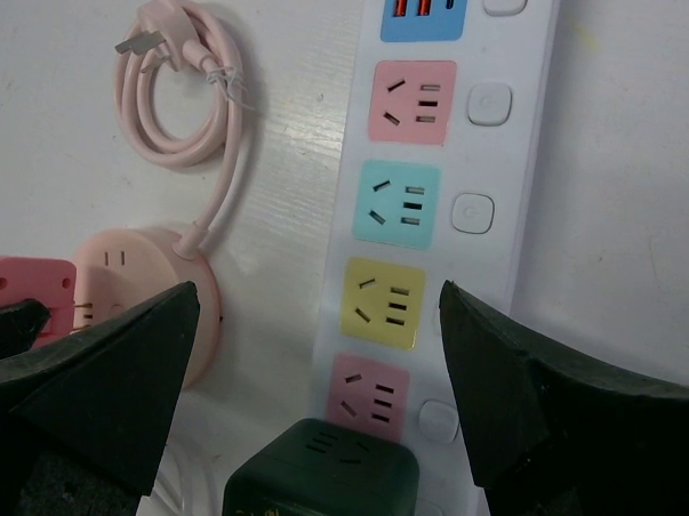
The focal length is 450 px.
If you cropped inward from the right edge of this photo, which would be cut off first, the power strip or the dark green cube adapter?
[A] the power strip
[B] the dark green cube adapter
[A]
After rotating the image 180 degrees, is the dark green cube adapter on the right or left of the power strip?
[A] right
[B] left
[A]
